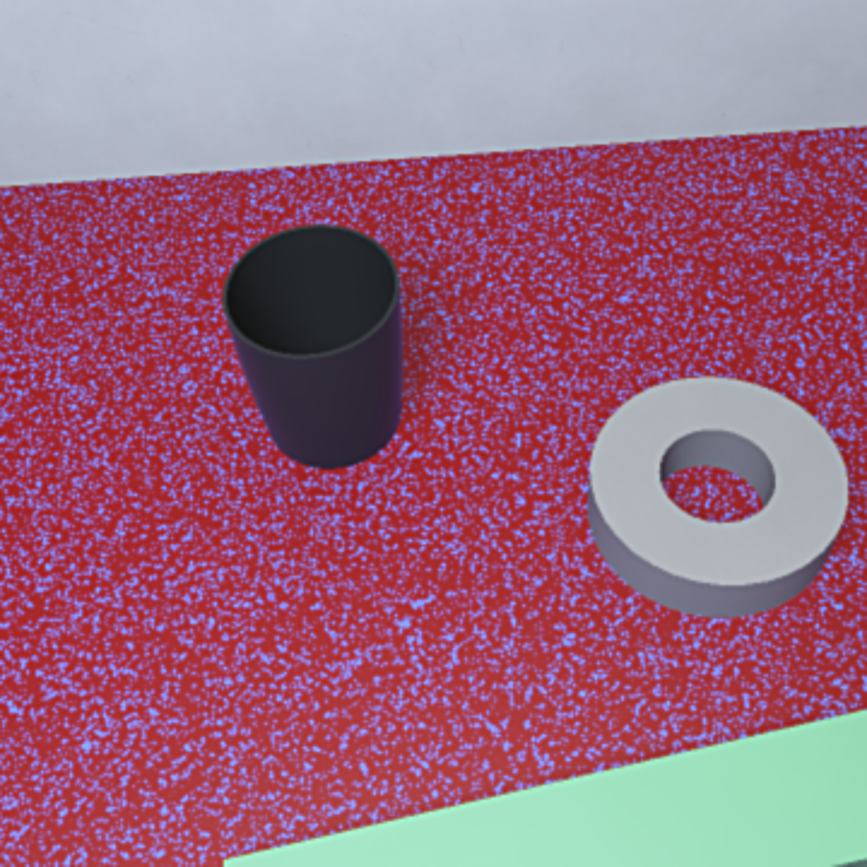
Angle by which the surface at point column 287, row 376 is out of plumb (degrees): 1
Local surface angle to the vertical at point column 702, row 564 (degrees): 90
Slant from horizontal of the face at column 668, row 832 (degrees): 0
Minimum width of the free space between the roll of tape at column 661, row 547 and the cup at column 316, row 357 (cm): 6.1
